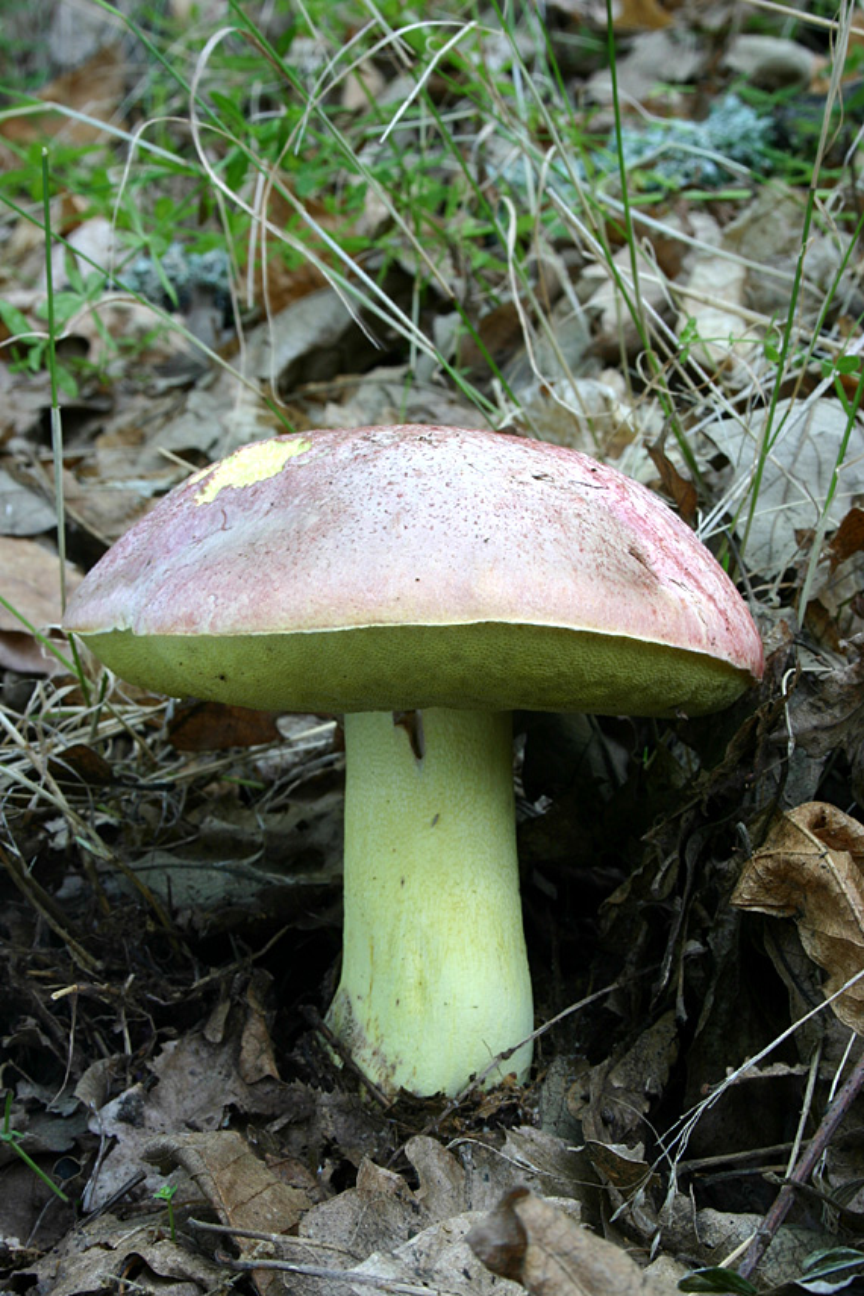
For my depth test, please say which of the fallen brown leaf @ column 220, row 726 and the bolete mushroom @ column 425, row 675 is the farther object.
The fallen brown leaf
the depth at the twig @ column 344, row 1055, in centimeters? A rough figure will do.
26 cm
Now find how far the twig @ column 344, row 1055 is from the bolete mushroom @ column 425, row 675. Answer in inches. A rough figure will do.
3 in
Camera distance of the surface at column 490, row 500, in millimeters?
219 mm
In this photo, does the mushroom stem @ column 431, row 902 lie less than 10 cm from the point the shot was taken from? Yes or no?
No
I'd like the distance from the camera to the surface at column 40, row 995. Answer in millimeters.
272 mm
